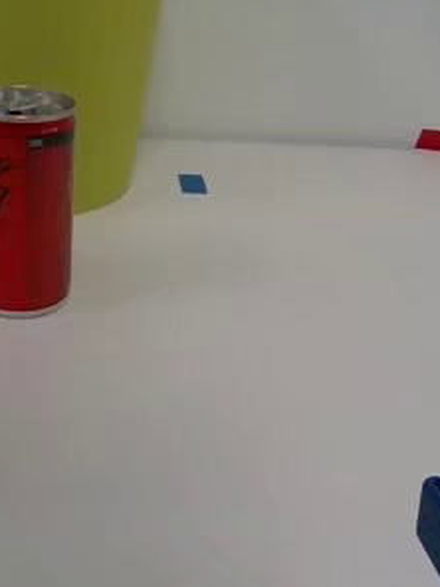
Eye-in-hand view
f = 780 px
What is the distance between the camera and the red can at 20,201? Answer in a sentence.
I'd estimate 13.8 inches.

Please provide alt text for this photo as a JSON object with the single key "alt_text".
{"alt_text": "A red drink can in front of a yellow-green container on a white surface, with small blue and red patches nearby."}

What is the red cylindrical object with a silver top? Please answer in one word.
Can

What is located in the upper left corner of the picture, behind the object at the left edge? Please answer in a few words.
A yellow-green container

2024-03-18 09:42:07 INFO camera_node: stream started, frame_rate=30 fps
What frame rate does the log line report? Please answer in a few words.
30 fps

